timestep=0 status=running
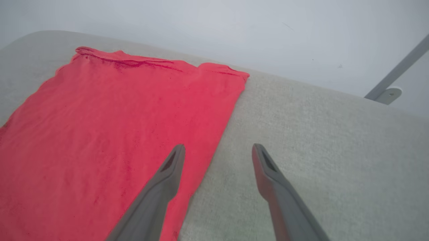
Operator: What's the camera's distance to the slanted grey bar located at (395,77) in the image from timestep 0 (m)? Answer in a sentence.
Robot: I'd say 0.393 m.
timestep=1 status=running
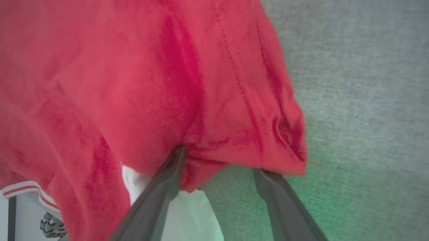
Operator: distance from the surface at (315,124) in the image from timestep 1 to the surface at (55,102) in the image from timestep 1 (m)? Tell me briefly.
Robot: Best guess: 0.180 m.
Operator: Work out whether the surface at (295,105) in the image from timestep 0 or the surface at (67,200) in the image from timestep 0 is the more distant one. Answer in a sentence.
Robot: I'd go with the surface at (295,105) in the image from timestep 0.
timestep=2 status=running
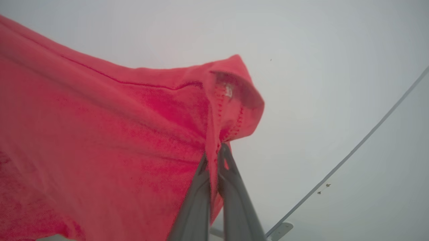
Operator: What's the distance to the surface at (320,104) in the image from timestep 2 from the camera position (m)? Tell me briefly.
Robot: Maybe 0.340 m.
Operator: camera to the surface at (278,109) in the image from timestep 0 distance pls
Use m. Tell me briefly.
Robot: Somewhere near 0.268 m.
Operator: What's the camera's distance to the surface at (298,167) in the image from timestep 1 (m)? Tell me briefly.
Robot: About 0.081 m.
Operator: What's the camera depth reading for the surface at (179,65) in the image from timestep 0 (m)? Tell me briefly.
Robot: Looks like 0.323 m.
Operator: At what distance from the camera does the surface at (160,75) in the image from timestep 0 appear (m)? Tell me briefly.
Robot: 0.311 m, roughly.
